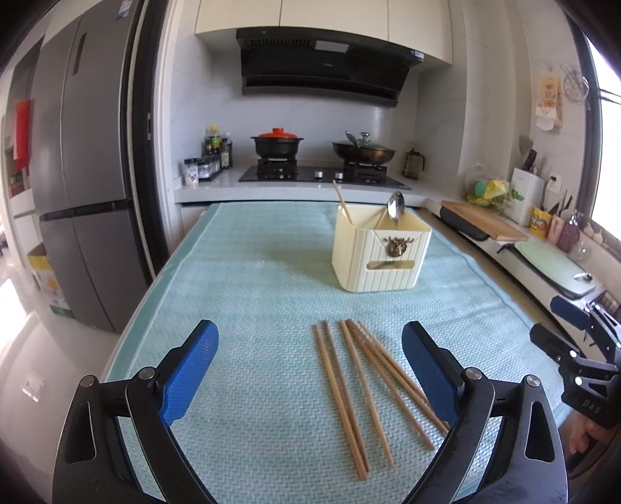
Checking: how far is the surface at [255, 231] from my camera right now? Answer in millimetres. Format: JSON -> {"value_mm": 635}
Checking: how far is the surface at [178, 414] from my camera right now? Answer in millimetres. Format: JSON -> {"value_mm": 63}
Checking: how far is the surface at [311, 204] from my camera right now? Answer in millimetres. Format: JSON -> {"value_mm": 846}
Checking: how far is the surface at [290, 127] from my camera right now? Answer in millimetres. Format: JSON -> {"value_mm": 1230}
